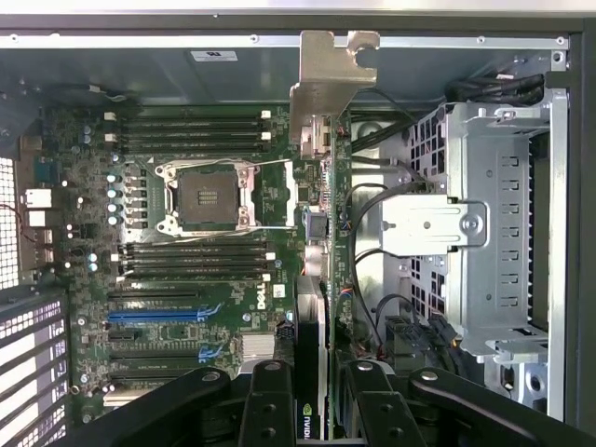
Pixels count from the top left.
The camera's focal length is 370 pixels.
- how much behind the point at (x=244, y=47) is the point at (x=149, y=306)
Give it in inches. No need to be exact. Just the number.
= 6
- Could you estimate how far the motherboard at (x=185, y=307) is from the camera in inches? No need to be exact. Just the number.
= 14
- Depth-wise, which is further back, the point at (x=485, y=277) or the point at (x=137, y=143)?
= point at (x=137, y=143)
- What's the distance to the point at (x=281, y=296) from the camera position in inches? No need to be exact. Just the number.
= 15
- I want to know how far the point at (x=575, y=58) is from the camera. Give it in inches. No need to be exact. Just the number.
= 9
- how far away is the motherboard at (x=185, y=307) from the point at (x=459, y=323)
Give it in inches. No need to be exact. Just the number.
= 10
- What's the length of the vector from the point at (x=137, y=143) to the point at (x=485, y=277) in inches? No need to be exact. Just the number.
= 13
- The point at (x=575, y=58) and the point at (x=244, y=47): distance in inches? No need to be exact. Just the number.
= 8
